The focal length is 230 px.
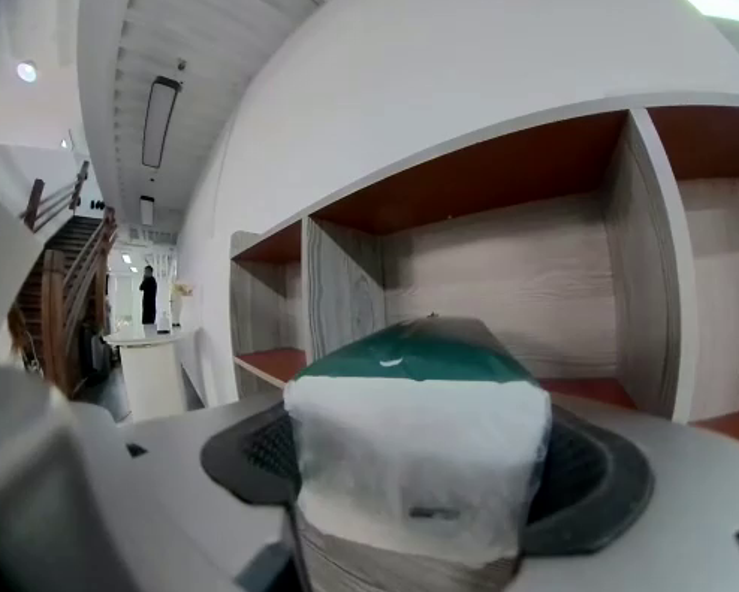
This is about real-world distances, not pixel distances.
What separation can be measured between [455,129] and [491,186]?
0.16m

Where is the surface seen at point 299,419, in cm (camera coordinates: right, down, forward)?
(-2.5, 4.2, 7.4)

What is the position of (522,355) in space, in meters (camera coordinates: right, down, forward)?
(0.165, 0.068, 0.210)

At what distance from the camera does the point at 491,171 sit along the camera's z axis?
0.15m

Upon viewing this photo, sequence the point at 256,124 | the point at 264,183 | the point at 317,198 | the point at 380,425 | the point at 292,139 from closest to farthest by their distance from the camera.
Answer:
1. the point at 380,425
2. the point at 317,198
3. the point at 292,139
4. the point at 264,183
5. the point at 256,124

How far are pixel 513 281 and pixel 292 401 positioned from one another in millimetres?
237

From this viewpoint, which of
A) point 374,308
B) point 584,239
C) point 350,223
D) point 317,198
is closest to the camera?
point 584,239

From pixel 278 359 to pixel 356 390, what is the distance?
403 millimetres

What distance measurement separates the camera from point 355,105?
1.348 feet

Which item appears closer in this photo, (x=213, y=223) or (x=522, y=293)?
(x=522, y=293)

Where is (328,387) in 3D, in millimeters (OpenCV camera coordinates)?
(-13, 27, 67)

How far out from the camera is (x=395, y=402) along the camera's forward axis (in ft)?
0.20

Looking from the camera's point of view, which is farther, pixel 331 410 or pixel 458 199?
pixel 458 199

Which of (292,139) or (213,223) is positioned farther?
(213,223)

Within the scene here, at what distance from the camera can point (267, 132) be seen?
2.511ft

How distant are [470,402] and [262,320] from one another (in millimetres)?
523

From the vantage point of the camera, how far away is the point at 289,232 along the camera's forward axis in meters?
0.31

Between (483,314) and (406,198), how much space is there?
0.516 feet

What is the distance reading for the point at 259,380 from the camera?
48.9 cm

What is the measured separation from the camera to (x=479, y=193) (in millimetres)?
192

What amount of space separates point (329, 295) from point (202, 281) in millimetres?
1552

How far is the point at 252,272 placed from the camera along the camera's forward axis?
488 millimetres

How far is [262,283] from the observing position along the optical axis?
0.51 m
